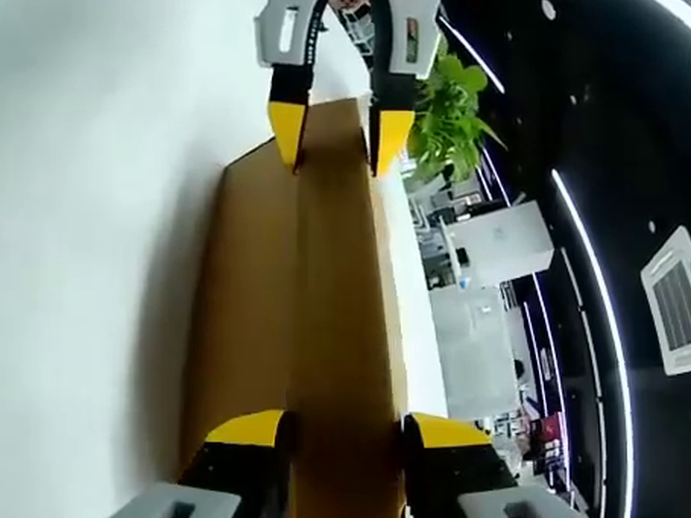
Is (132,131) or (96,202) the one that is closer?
(96,202)

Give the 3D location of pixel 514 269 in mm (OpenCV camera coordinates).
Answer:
(2876, 158, 4938)

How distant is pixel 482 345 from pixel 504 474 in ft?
3.482

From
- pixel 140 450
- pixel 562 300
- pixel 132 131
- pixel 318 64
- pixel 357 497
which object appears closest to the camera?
pixel 357 497

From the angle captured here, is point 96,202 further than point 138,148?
No

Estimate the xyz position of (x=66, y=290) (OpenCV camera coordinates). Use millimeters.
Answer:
(-143, 15, 117)

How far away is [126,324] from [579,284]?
16.469 feet

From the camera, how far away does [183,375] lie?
0.173 m

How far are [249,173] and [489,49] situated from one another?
5.257m

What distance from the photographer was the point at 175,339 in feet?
0.582

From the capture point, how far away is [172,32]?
0.233 meters

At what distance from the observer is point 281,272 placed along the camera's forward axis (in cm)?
16.1

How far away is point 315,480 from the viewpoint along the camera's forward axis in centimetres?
9.4

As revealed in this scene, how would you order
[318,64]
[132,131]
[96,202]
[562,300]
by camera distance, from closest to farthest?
[96,202]
[132,131]
[318,64]
[562,300]

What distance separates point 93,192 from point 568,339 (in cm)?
580.4

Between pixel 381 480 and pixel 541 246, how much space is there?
569.2cm

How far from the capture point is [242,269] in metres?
0.179

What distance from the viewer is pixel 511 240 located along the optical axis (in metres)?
4.952

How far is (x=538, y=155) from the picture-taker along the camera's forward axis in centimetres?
386.7

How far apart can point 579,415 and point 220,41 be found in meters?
6.211

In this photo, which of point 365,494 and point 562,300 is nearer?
point 365,494

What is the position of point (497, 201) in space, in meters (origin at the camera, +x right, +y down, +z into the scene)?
(2.604, -1.005, 5.013)

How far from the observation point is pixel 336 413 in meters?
0.108
